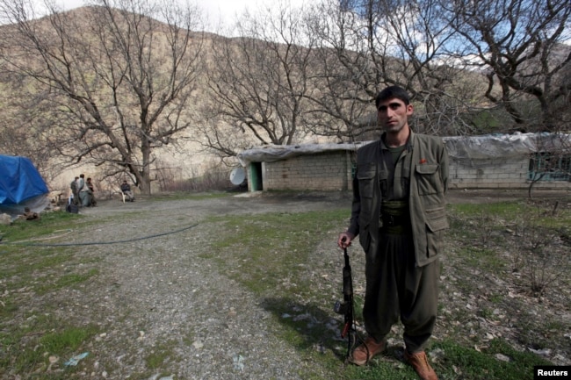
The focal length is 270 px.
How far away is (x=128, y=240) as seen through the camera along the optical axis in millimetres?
5770

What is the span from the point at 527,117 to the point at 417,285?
13.3m

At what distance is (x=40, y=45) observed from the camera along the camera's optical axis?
1290 cm

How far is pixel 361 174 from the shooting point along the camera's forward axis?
6.32ft

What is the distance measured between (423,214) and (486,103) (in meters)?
13.5

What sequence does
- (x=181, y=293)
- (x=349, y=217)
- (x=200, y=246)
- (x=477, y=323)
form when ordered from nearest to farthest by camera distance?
(x=477, y=323)
(x=181, y=293)
(x=200, y=246)
(x=349, y=217)

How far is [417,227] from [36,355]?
322cm

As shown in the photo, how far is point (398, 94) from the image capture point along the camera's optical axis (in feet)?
5.63

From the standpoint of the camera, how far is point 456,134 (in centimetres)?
985

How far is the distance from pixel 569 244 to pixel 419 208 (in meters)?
4.71

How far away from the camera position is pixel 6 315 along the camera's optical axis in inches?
113

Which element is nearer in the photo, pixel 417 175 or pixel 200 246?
pixel 417 175

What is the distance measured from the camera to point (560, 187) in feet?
32.0

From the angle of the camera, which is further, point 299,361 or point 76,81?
point 76,81

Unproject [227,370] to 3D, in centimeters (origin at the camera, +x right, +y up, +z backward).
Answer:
(-45, -140, -205)

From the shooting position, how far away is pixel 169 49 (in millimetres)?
17156

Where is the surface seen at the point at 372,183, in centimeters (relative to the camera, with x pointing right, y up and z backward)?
(60, 4, -185)

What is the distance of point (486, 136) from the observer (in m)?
10.5

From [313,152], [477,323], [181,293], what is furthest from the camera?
[313,152]

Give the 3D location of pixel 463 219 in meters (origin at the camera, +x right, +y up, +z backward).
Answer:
(4.20, -0.71, -6.27)

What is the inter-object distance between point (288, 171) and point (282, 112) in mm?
5195

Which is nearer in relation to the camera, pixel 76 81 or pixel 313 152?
pixel 313 152

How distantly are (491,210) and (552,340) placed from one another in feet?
19.4
